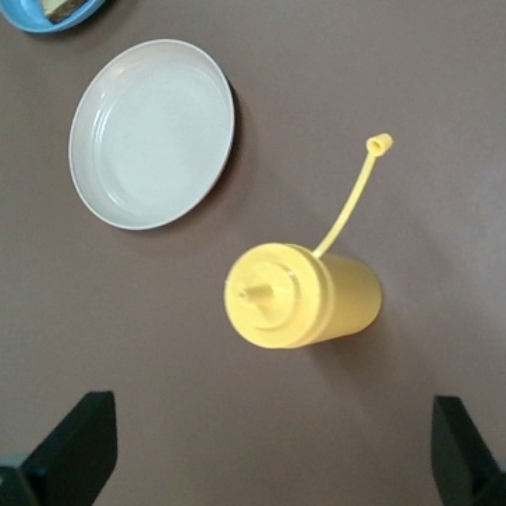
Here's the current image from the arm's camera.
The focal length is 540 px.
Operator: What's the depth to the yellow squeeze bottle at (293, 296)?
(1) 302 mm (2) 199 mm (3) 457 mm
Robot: (1) 302 mm
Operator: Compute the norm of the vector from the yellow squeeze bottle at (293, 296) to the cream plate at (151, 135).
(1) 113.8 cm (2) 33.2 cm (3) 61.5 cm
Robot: (2) 33.2 cm
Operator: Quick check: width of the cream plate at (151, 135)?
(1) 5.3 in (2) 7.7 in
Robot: (2) 7.7 in
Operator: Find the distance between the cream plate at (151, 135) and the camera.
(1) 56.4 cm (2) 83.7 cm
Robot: (1) 56.4 cm
